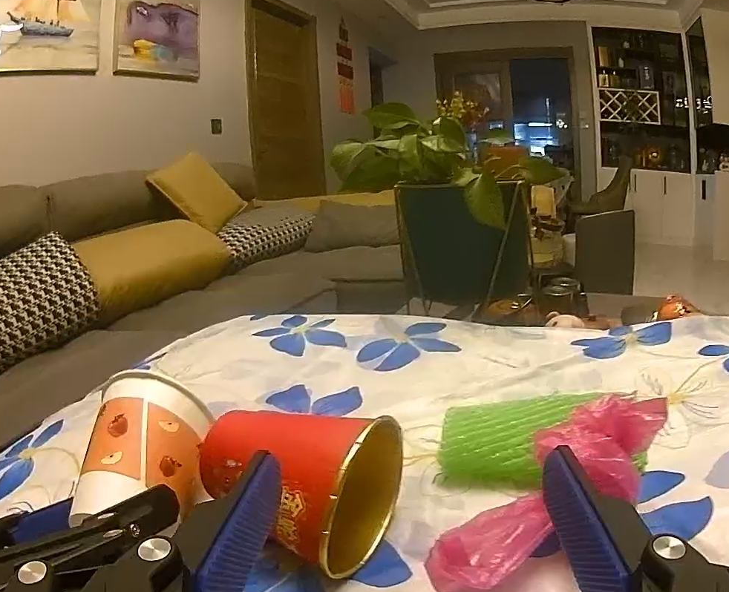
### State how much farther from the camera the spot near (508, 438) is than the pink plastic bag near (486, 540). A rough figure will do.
3 in

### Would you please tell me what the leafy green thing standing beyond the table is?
It is a potted plant with broad green leaves.

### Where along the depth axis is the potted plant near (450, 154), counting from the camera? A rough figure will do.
20 in

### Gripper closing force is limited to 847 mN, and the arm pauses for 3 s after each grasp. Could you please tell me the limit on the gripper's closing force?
847 mN

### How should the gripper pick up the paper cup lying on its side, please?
Gently, without crushing its sides.

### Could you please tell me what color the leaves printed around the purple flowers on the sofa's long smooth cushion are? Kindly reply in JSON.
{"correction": "The long smooth cushion on the sofa has no purple flowers or leaves printed on it; it is plain mustard yellow."}

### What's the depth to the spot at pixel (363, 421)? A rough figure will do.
8 in

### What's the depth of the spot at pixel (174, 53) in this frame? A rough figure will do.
82 in

